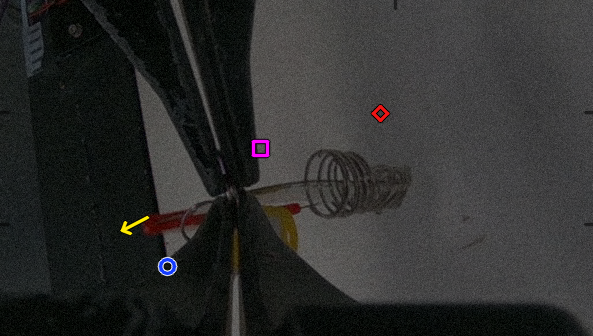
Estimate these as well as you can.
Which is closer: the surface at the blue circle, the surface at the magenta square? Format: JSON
{"value": "surface at the blue circle"}
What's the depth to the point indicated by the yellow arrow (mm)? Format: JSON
{"value_mm": 431}
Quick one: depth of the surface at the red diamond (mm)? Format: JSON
{"value_mm": 367}
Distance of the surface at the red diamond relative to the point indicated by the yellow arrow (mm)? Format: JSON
{"value_mm": 243}
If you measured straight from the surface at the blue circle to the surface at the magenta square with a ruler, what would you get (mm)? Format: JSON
{"value_mm": 307}
